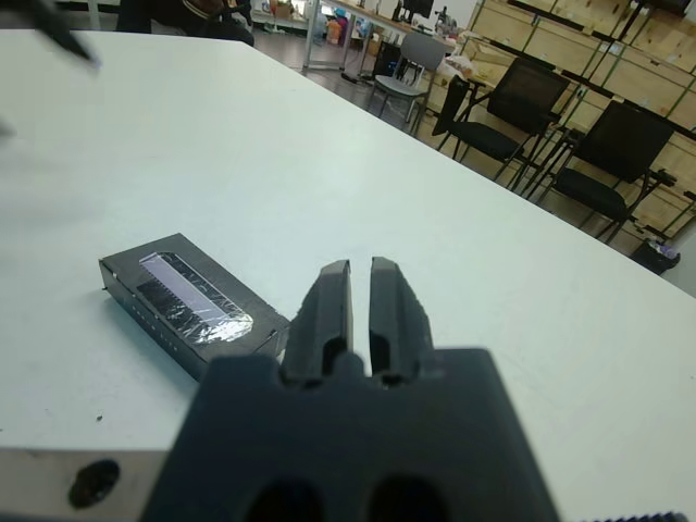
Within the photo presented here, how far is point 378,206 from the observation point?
1.387 feet

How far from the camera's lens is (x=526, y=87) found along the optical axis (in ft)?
7.048

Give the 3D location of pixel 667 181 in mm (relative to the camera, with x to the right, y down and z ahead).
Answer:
(1866, -594, 1909)

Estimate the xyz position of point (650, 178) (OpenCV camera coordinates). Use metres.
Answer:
(1.845, -0.633, 2.002)

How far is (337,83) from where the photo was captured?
3.333 m

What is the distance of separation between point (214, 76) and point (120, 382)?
64.3 cm

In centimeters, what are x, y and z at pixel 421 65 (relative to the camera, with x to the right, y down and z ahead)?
(45.9, -156.7, 236.4)

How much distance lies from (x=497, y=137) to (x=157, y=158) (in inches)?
90.78

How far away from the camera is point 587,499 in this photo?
20.8 centimetres

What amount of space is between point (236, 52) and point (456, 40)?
8.329 feet

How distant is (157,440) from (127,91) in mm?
508

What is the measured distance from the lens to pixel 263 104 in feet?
1.894

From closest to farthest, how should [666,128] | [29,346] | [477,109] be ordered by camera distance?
[29,346], [666,128], [477,109]

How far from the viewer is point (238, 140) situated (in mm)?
440

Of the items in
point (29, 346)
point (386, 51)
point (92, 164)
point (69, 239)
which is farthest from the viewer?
point (386, 51)

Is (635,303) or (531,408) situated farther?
(635,303)

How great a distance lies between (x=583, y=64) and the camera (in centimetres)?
208.4

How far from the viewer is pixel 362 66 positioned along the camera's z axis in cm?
350.6

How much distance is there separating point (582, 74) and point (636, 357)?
8.388 ft

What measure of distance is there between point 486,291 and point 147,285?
0.309m

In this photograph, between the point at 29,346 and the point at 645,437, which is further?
the point at 645,437

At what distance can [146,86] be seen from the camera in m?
0.487

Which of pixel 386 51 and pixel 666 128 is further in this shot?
pixel 386 51
